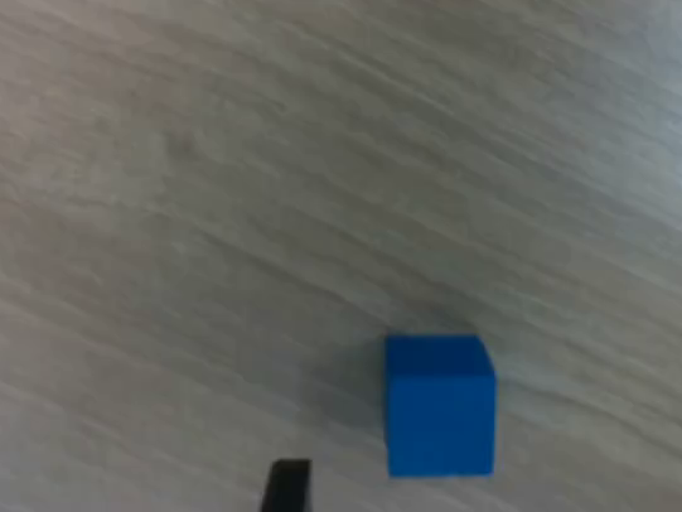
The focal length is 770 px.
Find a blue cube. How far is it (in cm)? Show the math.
Location: (439, 376)
Edge pixels: (441, 336), (441, 476)
Span in pixels = 476 − 336 = 140 px
Real span ≈ 3.5 cm
Distance = focal length × real span ÷ span in pixels = 770 × 3.5 ÷ 140 = 19.2 cm
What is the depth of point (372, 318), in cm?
20.3
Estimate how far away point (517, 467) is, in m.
0.214
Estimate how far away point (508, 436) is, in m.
0.212
